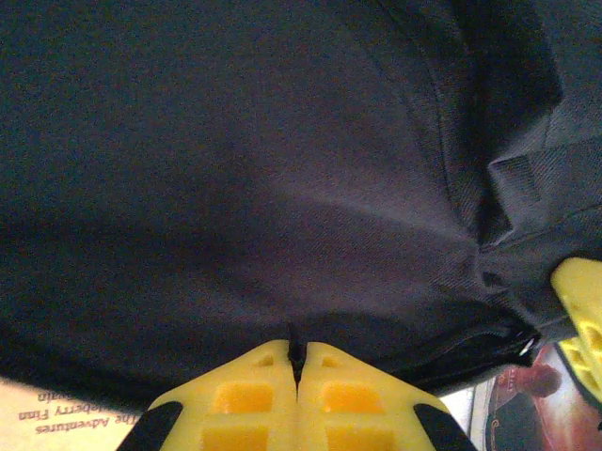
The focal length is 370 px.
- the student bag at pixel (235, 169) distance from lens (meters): 0.16
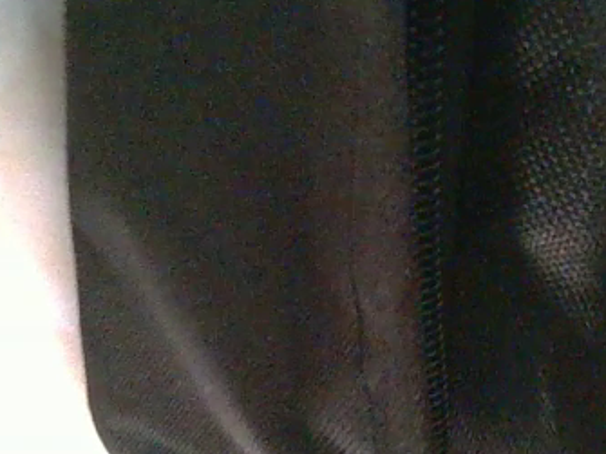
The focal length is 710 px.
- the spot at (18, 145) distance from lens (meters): 0.17
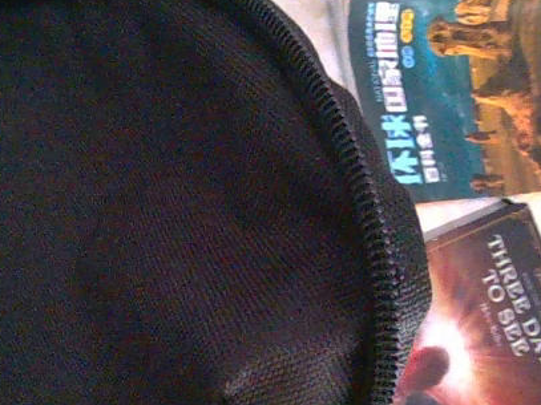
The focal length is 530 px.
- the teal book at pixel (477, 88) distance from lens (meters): 0.43
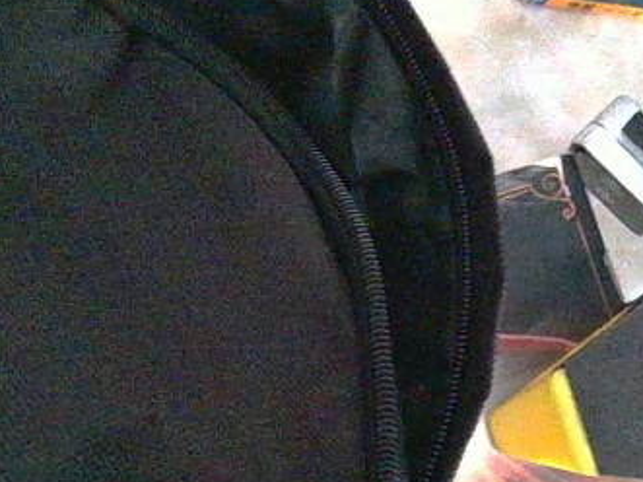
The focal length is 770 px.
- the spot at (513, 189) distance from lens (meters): 0.33
